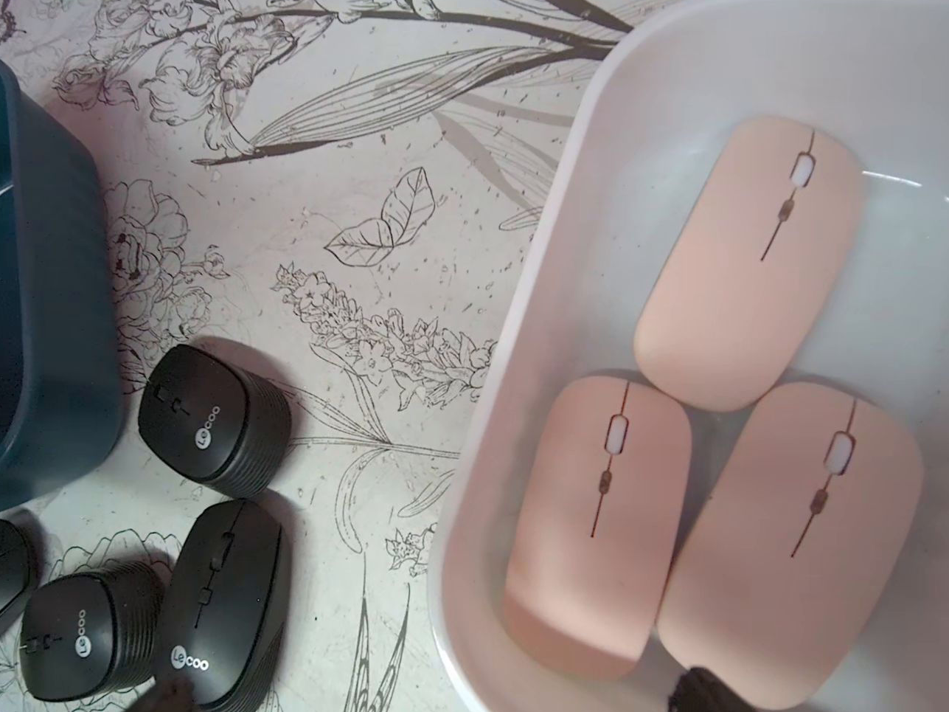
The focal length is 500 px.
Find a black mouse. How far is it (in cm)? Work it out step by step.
Location: (226, 597)
Endpoints: (166, 600), (282, 626)
Span in pixels = sqrt((282 - 166)**2 + (626 - 600)**2) = 119 px
Actual span ~ 5.7 cm
Depth = focal length * actual span / span in pixels = 500 * 5.7 / 119 = 23.9 cm
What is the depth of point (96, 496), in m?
0.295
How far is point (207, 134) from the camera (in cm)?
31.5
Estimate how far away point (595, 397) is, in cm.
19.9
